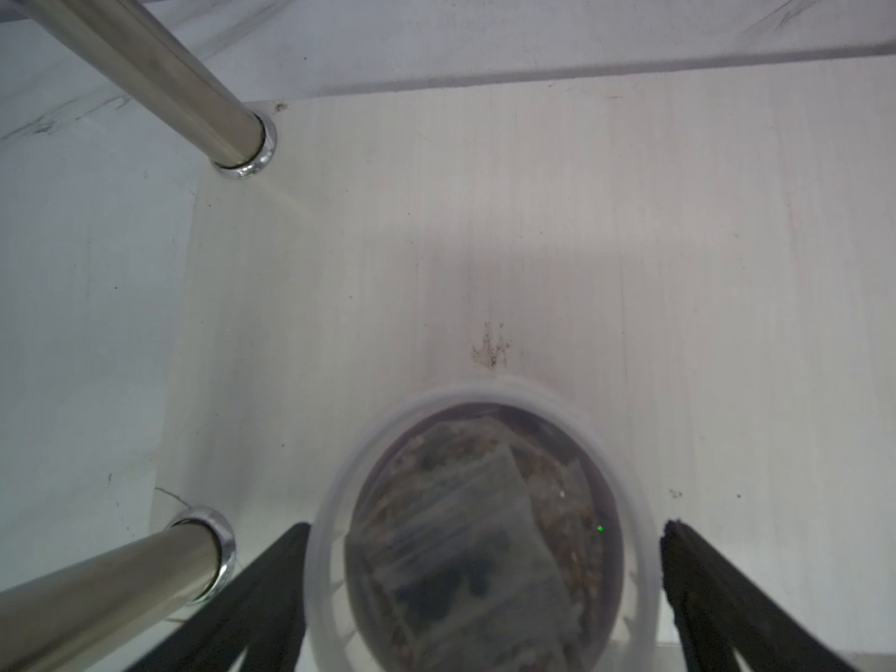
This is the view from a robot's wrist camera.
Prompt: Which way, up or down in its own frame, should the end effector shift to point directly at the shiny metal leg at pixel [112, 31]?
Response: Up

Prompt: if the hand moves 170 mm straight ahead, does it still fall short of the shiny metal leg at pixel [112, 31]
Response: No

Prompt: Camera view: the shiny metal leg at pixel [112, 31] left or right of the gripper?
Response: left

